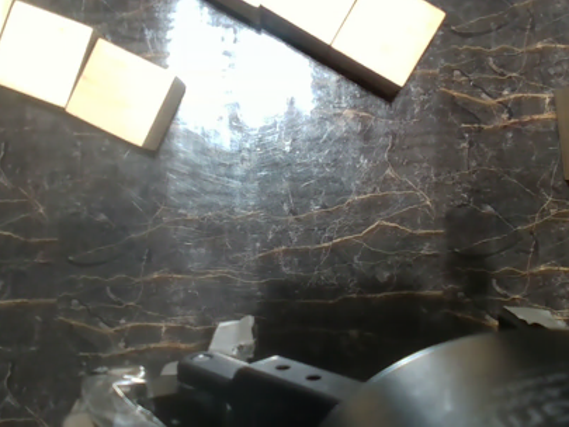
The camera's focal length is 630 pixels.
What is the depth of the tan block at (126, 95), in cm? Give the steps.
Physical size ~ 6.3 cm
Edge pixels: (81, 74), (172, 118)
Size in pixels = sqrt((172 - 81)**2 + (118 - 74)**2) = 101 px
Depth = focal length * physical size / size in pixels = 630 * 6.3 / 101 = 39.3 cm
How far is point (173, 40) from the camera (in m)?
0.423
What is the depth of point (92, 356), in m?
0.429
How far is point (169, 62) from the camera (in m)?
0.424
